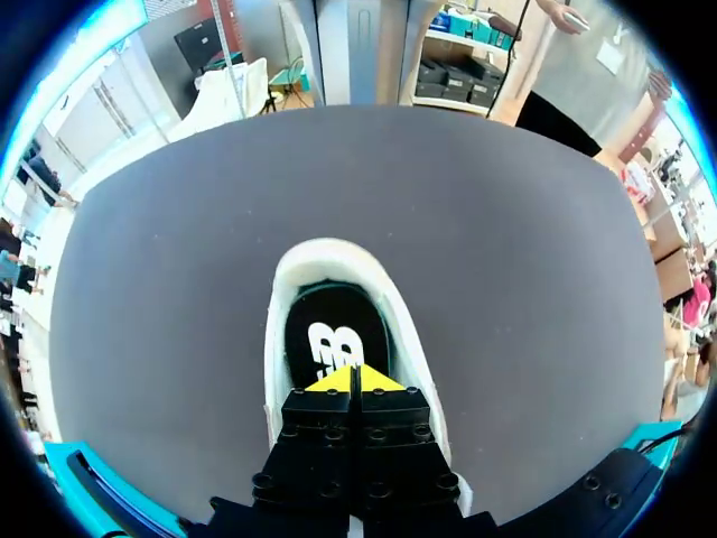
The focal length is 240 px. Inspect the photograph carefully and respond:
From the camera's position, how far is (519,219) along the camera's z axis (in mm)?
246

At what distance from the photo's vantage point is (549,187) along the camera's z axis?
27.0 cm

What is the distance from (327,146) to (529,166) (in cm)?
32.5

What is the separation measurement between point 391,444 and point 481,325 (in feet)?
0.588

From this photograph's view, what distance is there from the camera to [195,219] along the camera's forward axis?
9.85 inches

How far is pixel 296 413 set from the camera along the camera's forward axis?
7.2 cm

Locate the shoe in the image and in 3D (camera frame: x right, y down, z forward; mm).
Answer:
[289, 294], at (-33, 10, 114)

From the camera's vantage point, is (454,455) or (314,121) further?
(314,121)

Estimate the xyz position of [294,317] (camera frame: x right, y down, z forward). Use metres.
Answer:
(-0.032, 0.022, 0.118)

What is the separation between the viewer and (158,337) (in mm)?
198

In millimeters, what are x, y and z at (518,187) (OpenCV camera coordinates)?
(232, -125, 266)

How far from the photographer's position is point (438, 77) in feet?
3.955

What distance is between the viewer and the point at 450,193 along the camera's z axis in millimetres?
257

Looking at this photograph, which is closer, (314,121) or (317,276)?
(317,276)

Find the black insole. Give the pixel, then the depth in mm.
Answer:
[326, 337], 121 mm

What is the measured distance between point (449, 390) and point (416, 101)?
1892 mm

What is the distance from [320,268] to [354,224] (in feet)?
0.481

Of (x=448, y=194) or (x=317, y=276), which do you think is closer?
(x=317, y=276)

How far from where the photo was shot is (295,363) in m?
0.121
